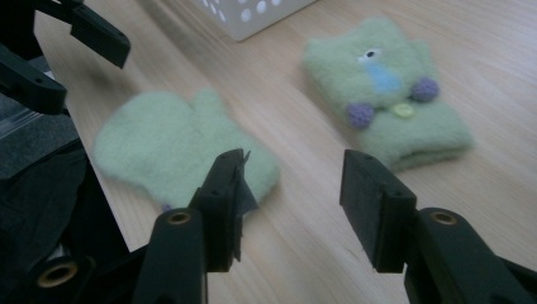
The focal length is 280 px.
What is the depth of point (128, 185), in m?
0.178
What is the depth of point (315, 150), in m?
0.172
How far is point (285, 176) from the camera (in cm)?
16.6
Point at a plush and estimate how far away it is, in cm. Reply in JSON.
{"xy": [370, 67], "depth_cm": 17.2}
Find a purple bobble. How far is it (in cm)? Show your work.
Location: (426, 90)
Endpoints: (415, 101), (435, 81)
Size in the image = √((435 − 415)² + (101 − 81)²) = 28 px
Real size ≈ 1.6 cm
Distance from the camera = focal length × real size ÷ size in the image = 280 × 1.6 ÷ 28 = 16.0 cm
